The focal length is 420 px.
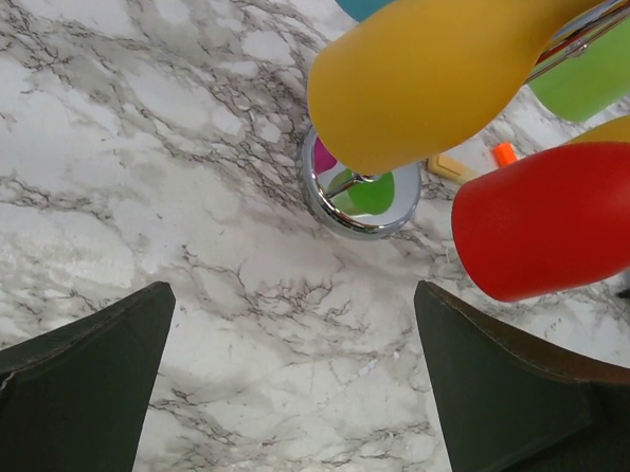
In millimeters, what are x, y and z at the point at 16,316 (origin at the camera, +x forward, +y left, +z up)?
(301, 221, -60)

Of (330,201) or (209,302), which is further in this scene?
(330,201)

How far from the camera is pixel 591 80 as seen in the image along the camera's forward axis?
0.985ft

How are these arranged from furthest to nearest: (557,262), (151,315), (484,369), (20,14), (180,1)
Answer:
(180,1), (20,14), (557,262), (151,315), (484,369)

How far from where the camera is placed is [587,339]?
1.847 feet

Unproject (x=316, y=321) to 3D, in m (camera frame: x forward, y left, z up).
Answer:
(0.401, -0.001, -0.082)

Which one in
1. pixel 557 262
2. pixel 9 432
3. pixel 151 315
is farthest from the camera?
pixel 557 262

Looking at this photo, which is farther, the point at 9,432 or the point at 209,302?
the point at 209,302

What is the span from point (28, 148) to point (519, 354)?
377 mm

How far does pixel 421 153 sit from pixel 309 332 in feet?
0.749

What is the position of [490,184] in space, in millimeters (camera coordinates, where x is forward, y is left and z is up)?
(232, -98, 29)

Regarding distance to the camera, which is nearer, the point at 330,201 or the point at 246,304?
the point at 246,304

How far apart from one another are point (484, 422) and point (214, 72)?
0.403 meters

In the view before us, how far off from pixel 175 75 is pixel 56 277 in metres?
0.210

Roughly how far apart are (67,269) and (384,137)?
0.265 meters

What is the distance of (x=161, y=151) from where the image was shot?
371 millimetres

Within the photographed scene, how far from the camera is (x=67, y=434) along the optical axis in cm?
8.4

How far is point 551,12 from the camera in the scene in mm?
163

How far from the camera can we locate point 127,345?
0.363ft

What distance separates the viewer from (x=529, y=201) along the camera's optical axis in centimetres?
20.8

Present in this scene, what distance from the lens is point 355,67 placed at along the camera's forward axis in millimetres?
204

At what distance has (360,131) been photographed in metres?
0.221

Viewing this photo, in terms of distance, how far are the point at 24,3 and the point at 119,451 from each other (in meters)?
0.402
